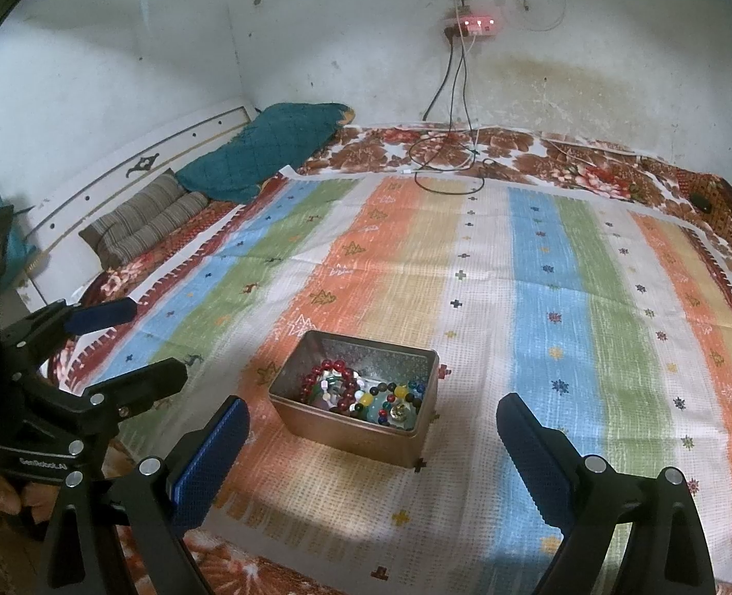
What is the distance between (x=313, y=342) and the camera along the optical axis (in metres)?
0.337

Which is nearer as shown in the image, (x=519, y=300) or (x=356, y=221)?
(x=519, y=300)

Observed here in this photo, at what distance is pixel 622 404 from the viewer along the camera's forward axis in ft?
0.838

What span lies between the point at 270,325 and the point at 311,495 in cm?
24.5

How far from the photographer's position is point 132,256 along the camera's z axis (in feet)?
2.180

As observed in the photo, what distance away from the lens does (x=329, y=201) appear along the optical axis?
0.729 m

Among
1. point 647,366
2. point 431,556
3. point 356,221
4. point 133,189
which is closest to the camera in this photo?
point 431,556

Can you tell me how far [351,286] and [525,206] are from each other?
439 millimetres

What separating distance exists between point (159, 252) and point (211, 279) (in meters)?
0.262

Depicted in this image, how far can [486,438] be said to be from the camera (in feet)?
0.873

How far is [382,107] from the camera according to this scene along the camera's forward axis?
1.036m

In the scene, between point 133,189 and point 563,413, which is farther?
point 133,189

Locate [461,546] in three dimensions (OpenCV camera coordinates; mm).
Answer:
(75, 199, 188)

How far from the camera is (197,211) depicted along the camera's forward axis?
0.833 metres

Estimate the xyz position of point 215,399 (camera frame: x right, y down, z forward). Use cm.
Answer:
(-18.1, 11.9, 33.5)

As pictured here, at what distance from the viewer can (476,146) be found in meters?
0.876

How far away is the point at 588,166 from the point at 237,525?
1.111 m

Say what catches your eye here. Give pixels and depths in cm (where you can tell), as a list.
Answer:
- floral bedspread (559, 152): 77.8 cm
- red bracelet (327, 377)
- tin (343, 436): 25.9 cm
